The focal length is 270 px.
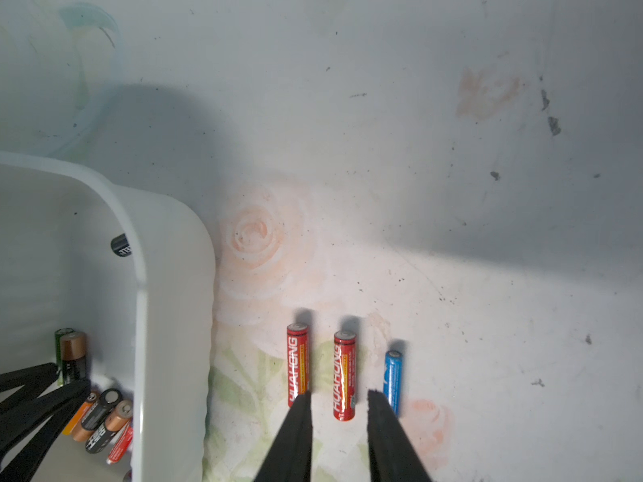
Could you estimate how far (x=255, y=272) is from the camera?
0.592 ft

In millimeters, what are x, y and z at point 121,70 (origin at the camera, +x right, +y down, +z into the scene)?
(-140, -111, 195)

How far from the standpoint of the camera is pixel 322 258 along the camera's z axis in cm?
16.7

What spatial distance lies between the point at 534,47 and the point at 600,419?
0.181 meters

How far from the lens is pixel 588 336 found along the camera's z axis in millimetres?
134

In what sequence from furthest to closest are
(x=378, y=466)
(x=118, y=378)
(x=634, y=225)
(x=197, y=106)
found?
(x=118, y=378)
(x=197, y=106)
(x=634, y=225)
(x=378, y=466)

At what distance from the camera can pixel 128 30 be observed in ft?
0.627

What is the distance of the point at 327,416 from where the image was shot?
0.175 meters

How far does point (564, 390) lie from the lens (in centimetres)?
13.9

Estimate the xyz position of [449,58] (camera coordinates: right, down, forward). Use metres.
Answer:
(0.067, -0.089, 0.141)

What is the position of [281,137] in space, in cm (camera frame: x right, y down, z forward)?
(-2.4, -5.9, 16.8)

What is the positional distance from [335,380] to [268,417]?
0.064m

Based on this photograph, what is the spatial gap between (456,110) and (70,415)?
0.959ft

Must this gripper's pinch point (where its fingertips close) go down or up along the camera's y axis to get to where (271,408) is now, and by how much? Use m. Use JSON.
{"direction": "down", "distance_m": 0.055}

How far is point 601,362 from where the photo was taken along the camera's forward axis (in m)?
0.133

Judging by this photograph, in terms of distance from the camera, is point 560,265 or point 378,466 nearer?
point 378,466

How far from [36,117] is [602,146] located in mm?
374

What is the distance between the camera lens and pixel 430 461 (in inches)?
6.32

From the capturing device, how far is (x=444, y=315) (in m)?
0.152

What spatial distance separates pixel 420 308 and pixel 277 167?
0.117m

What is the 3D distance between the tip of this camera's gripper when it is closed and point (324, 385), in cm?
8.7

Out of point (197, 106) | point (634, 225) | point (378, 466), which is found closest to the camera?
point (378, 466)

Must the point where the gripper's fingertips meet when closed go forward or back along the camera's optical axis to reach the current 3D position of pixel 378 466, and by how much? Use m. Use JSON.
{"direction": "back", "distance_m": 0.025}

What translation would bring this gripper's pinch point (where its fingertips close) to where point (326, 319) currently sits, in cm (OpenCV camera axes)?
(0.0, -0.6, 7.6)

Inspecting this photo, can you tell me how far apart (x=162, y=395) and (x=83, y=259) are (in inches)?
5.72

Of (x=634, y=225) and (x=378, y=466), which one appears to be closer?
(x=378, y=466)
